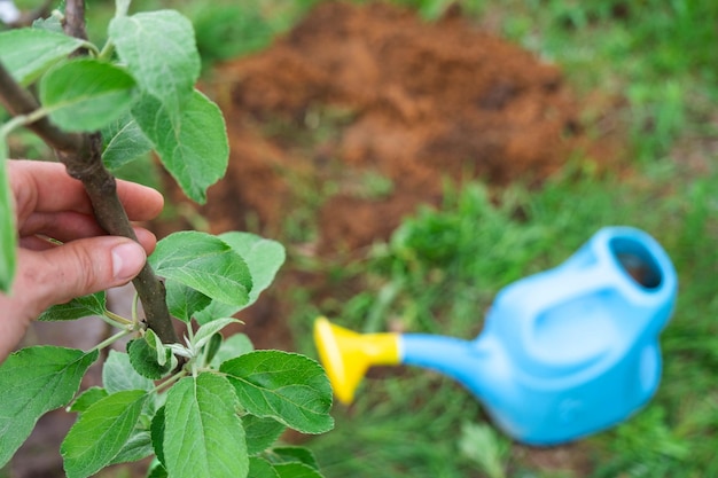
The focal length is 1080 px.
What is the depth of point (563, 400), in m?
1.05
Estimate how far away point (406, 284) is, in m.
1.23
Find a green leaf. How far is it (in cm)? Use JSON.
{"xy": [282, 389], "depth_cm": 52.7}
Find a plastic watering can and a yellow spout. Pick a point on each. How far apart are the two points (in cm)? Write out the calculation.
Plastic watering can: pixel (545, 344), depth ≈ 104.8 cm
Yellow spout: pixel (352, 354), depth ≈ 106.5 cm
Gap across the image ≈ 18.8 cm
Depth gap = 106.5 - 104.8 = 1.7 cm
Straight-line distance = sqrt(gap across the image^2 + depth gap^2) = sqrt(18.8^2 + 1.7^2) = 18.9 cm
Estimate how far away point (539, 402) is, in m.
1.05
